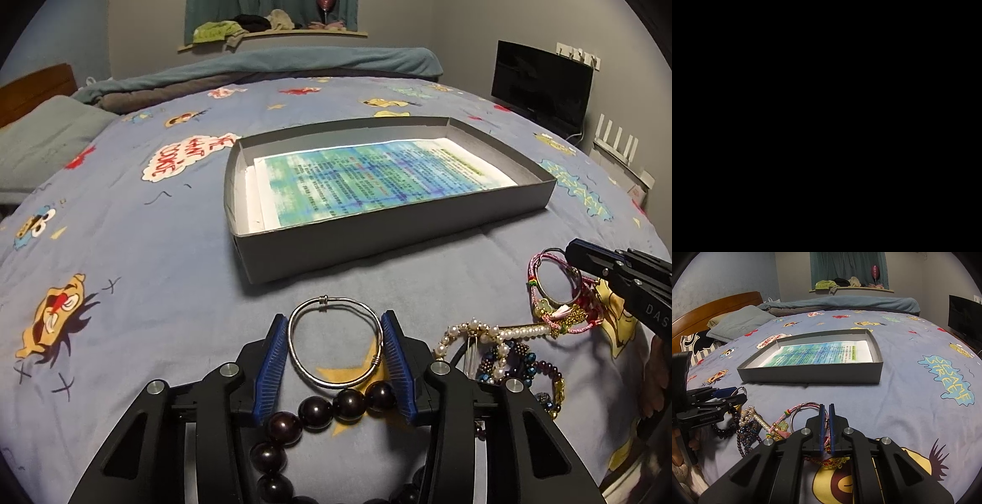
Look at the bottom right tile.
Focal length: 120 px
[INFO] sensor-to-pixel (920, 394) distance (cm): 13.7
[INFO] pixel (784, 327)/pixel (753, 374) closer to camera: pixel (753, 374)
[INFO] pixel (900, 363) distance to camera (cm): 20.7
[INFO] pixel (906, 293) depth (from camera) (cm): 141.2
